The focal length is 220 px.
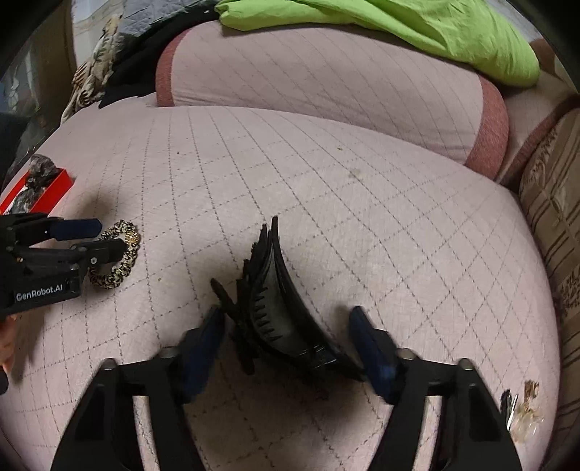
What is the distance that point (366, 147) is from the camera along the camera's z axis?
10.09 inches

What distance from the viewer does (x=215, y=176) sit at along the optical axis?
0.203 meters

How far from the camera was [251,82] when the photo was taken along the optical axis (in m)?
0.318

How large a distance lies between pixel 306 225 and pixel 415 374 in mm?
132

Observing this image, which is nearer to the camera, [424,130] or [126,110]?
[424,130]

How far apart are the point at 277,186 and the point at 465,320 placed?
0.200 meters

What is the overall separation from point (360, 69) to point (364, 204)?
0.263m

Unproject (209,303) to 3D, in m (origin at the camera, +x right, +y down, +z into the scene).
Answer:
(-0.050, 0.035, 0.135)

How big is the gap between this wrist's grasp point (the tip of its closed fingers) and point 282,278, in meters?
0.021

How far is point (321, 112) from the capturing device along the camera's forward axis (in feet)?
1.075

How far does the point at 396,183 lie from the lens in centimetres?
21.3

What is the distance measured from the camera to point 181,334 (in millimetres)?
122

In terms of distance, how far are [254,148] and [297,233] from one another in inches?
5.24

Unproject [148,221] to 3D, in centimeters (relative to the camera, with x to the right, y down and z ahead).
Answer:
(-12.3, -2.5, 16.9)

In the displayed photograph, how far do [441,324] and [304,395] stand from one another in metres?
0.107

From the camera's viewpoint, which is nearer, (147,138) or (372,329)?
(372,329)

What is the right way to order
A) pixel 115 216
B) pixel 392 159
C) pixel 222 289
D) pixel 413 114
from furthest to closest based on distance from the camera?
1. pixel 413 114
2. pixel 392 159
3. pixel 115 216
4. pixel 222 289

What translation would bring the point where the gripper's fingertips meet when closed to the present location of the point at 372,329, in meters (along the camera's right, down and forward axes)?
(0.038, -0.001, -0.038)

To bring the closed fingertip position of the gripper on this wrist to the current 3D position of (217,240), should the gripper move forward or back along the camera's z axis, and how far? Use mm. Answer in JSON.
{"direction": "forward", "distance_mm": 33}

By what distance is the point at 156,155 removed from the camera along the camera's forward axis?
22.9cm

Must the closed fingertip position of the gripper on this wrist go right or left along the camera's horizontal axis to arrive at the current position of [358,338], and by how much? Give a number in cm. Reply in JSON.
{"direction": "right", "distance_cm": 3.3}

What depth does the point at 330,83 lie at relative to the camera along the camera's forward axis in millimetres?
286

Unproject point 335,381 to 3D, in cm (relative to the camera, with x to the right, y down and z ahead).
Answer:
(2.8, 7.5, 10.9)

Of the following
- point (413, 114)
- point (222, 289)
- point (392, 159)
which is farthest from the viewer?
point (413, 114)

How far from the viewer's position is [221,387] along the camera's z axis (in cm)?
10.6

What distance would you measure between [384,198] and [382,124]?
20.9cm

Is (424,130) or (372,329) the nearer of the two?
(372,329)
